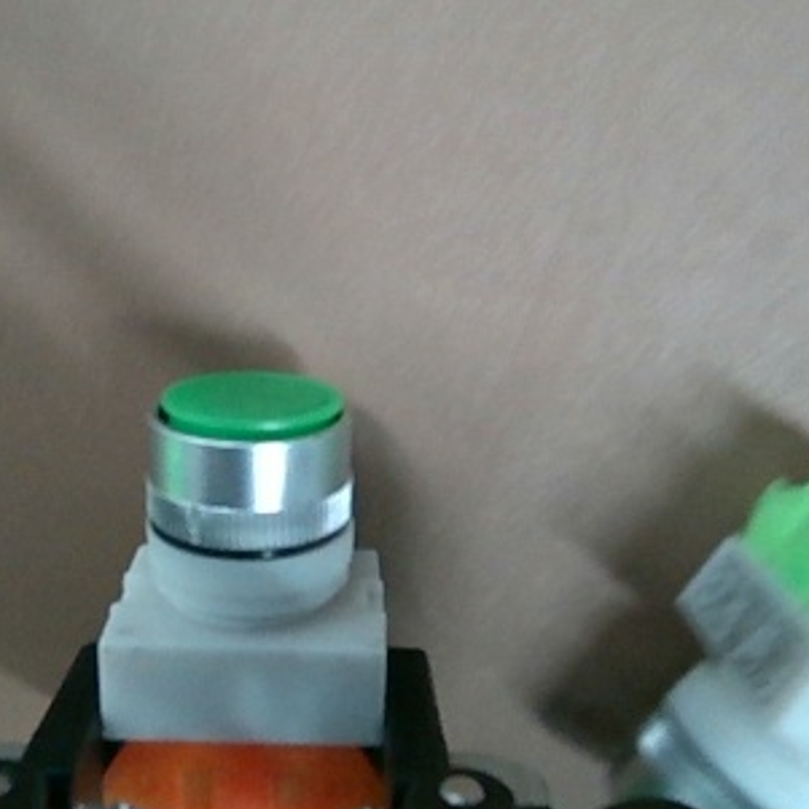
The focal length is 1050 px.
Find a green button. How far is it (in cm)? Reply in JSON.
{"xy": [229, 404], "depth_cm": 13.2}
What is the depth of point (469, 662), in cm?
16.8
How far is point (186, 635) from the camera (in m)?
0.132
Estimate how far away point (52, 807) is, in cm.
12.0
